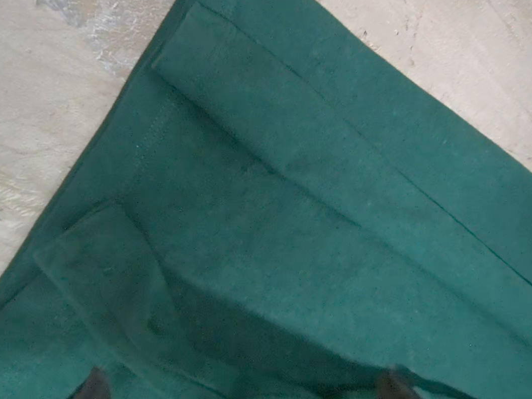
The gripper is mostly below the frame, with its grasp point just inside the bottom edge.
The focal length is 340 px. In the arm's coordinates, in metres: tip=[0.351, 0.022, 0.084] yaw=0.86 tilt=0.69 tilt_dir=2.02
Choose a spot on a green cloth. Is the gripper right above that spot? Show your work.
Green cloth: pixel (286, 234)
Spot straight below the gripper: (193, 332)
Offset right in the image ~ 0.046 m
Offset up in the image ~ 0.043 m
Image right, in the arm's axes = (cos(yaw), sin(yaw)) = (cos(0.86), sin(0.86)) = (0.652, 0.758)
Image up, in the arm's axes = (-sin(yaw), cos(yaw)) = (-0.758, 0.652)
Move = offset right * image right + offset up * image up = 0.046 * (0.652, 0.758) + 0.043 * (-0.758, 0.652) = (-0.003, 0.063) m
Goal = tip + move = (0.351, 0.022) + (-0.003, 0.063) = (0.348, 0.085) m
Length of the move = sqrt((-0.003)**2 + 0.063**2) = 0.063 m
Lined up (within 0.02 m)? 0.063 >= 0.02, so no
